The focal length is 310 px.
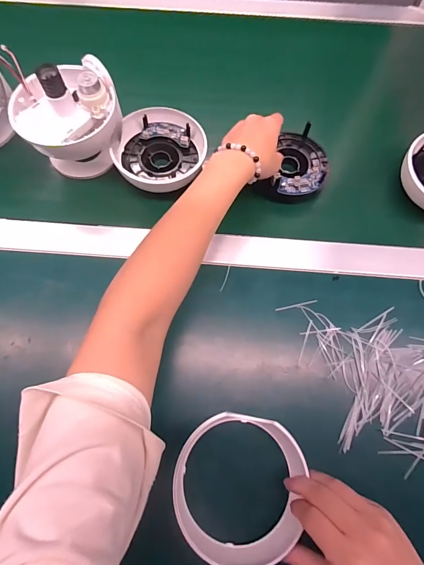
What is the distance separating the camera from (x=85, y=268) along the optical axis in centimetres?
38.5

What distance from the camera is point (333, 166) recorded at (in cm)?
86.0

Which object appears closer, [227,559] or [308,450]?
[227,559]

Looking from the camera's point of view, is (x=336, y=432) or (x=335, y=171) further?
(x=335, y=171)

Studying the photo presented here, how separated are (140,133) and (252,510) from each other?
17.67 inches

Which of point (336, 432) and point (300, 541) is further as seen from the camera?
point (336, 432)

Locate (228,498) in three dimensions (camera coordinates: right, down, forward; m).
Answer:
(0.015, 0.208, 0.299)

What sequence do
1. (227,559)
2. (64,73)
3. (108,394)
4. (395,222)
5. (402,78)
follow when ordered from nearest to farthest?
(108,394) < (227,559) < (64,73) < (402,78) < (395,222)

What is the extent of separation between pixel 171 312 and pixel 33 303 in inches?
7.59

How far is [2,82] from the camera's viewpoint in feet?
1.302

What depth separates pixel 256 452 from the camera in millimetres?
323

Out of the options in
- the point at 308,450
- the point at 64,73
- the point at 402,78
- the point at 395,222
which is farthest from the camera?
the point at 395,222

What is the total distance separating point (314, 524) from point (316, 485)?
0.098 ft

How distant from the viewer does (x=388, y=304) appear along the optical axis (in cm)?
36.5

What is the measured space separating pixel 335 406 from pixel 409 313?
138mm

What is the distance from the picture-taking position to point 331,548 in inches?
8.69

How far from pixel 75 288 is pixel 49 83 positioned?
0.733 ft

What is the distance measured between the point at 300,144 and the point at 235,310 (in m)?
0.246

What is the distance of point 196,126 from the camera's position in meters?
0.407

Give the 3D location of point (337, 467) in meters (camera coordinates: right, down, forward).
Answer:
(0.124, 0.183, 0.310)

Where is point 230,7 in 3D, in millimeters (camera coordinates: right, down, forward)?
(39, -600, 696)

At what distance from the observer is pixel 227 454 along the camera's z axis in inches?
12.66

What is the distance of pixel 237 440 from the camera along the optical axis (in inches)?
12.95
